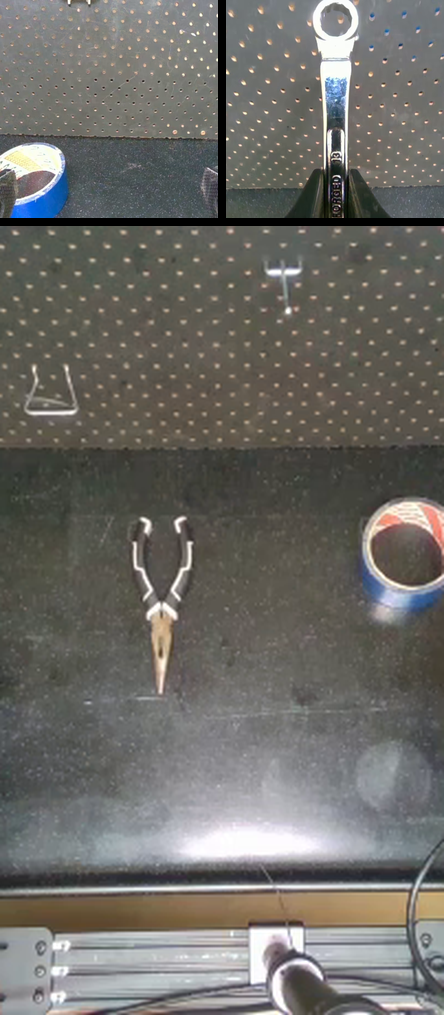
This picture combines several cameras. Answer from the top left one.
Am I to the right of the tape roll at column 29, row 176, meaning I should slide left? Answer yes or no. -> Yes.
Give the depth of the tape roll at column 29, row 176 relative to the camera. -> 27.9 centimeters.
